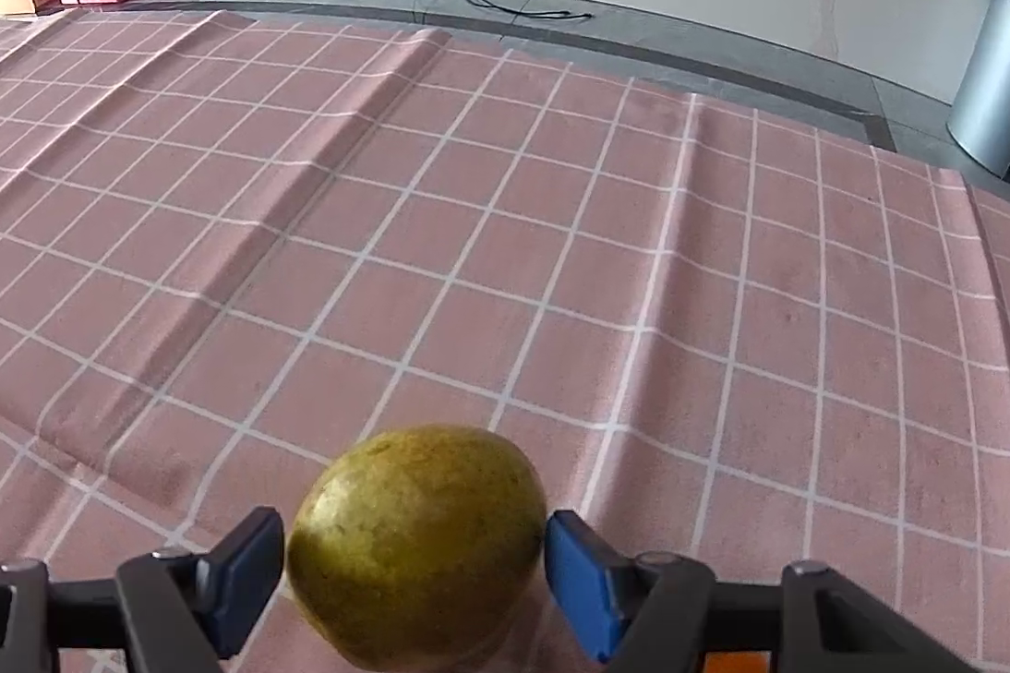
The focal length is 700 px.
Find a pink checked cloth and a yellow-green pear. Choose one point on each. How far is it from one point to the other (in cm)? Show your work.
Pink checked cloth: pixel (426, 253), depth ≈ 28.8 cm
Yellow-green pear: pixel (416, 547), depth ≈ 14.4 cm
Gap in the image plane ≈ 8.4 cm
Depth gap = 28.8 − 14.4 = 14.4 cm
Distance = √(gap in the image plane² + depth gap²) = √(8.4² + 14.4²) = 16.7 cm
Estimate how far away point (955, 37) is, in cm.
102.5
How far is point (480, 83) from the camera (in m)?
0.375
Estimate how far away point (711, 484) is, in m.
0.215
